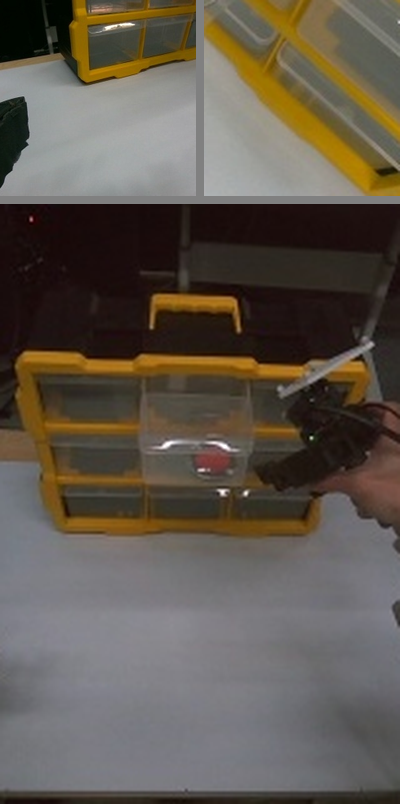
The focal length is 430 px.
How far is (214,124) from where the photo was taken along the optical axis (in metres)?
0.350

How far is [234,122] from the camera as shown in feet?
1.164

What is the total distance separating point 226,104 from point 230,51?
1.77 inches

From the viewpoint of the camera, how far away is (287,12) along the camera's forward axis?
25.0 cm

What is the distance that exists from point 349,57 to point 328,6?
0.033m

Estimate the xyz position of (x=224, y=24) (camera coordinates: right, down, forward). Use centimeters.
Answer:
(-6.3, -5.9, 33.5)

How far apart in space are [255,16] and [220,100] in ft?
0.365

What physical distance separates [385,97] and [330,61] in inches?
1.45

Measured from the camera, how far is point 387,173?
1.086 feet

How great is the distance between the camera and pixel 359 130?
276mm

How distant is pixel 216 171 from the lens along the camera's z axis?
0.341 meters

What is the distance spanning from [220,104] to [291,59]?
10.8 cm

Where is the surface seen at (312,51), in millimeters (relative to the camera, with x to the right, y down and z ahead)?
(6, -28, 257)

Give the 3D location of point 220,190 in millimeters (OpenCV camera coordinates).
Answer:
(-65, 73, 338)

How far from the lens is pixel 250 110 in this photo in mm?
361

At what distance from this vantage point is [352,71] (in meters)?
0.247

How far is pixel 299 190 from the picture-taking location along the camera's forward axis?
354 mm
